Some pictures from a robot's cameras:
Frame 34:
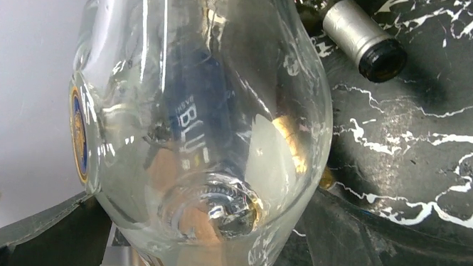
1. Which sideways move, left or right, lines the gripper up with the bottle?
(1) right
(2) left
(1) right
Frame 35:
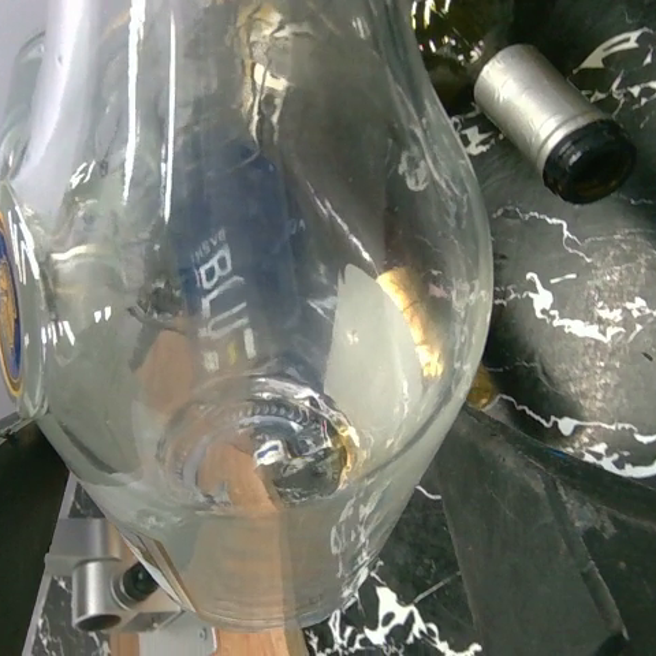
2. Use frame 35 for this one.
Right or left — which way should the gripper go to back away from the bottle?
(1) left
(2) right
(1) left
